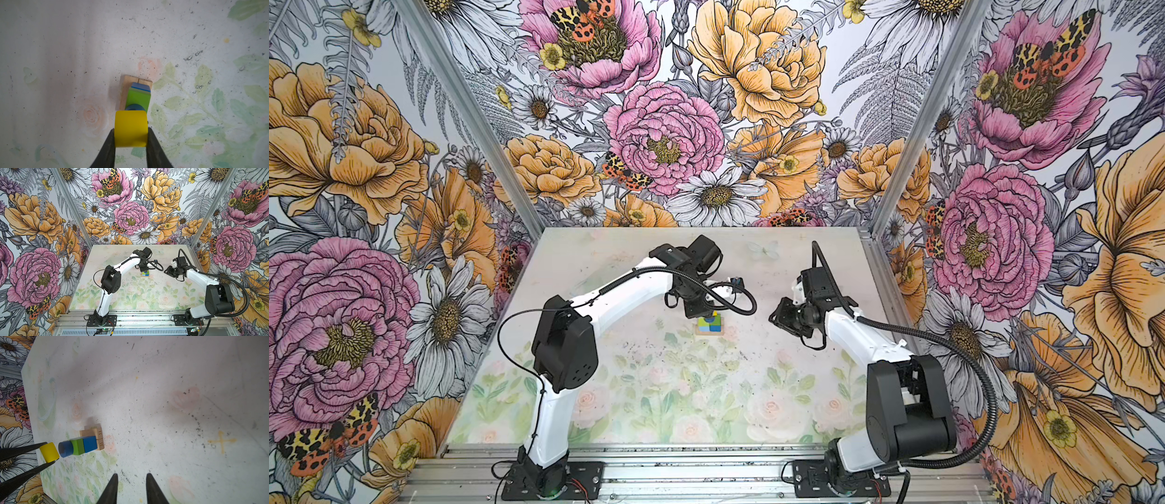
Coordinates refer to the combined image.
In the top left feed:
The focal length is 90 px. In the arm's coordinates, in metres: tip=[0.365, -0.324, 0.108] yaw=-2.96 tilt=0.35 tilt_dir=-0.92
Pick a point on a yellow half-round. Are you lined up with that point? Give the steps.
Yellow half-round: at (131, 129)
Spot straight below the gripper: (130, 135)
Error right in the picture ≈ 0.002 m
Error up in the picture ≈ 0.014 m
Picture right, in the arm's axes = (cos(yaw), sin(yaw)) = (cos(-2.96), sin(-2.96)) = (-0.984, -0.181)
Picture up, in the arm's axes = (-sin(yaw), cos(yaw)) = (0.181, -0.984)
Move = error right × picture right + error up × picture up = 0.002 × (-0.984, -0.181) + 0.014 × (0.181, -0.984) = (0.001, -0.014) m
New position = tip + move = (0.365, -0.324) + (0.001, -0.014) = (0.366, -0.338) m
Distance to move = √(0.001² + (-0.014)²) = 0.014 m
Lined up (within 0.02 m)? 0.014 < 0.02, so yes
